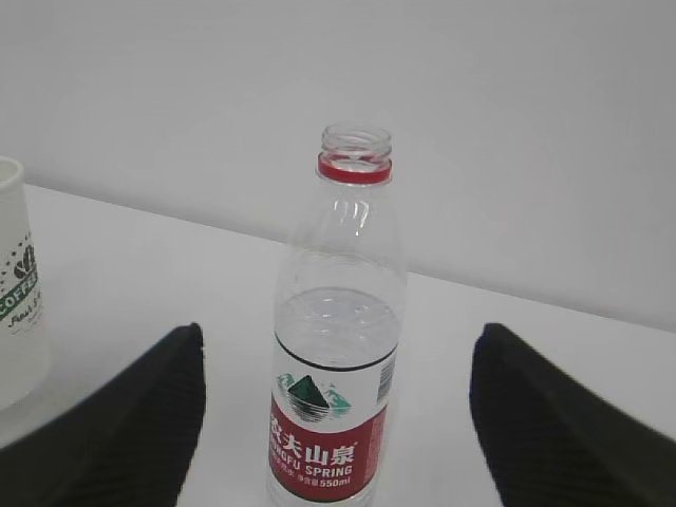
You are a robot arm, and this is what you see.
the bottle near (x=339, y=350) vs the point at (x=394, y=153), which is further away Answer: It's the point at (x=394, y=153).
How far away from the viewer does the point at (x=404, y=206) sit in cm? Answer: I'd estimate 52.3cm.
Let me check the distance from the bottle near (x=339, y=350) to the point at (x=632, y=334). Measure in cm. Answer: I get 37.1cm.
What's the z-distance of the point at (x=124, y=427) from the camera in cm? Answer: 7.9cm, roughly.
What's the length of the vector from the point at (x=124, y=427) to the point at (x=344, y=355) in cm? Answer: It comes to 15.7cm.
What depth would a depth sensor at the camera report for the point at (x=70, y=461) in cm? Answer: 6.9cm from the camera.
Can you tell how far the point at (x=442, y=319) is from the camera in cm? Answer: Around 47.7cm.
